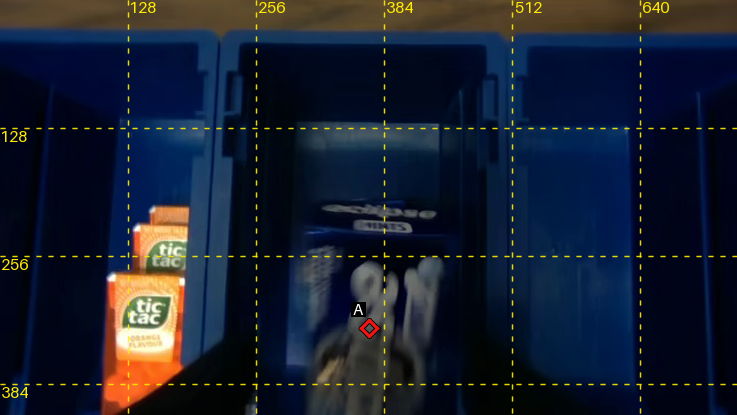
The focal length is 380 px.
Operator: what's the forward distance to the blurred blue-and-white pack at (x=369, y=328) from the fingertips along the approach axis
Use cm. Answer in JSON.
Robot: {"value_cm": 4.4}
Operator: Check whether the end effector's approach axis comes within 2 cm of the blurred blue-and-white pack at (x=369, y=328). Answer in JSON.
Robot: {"value": false}
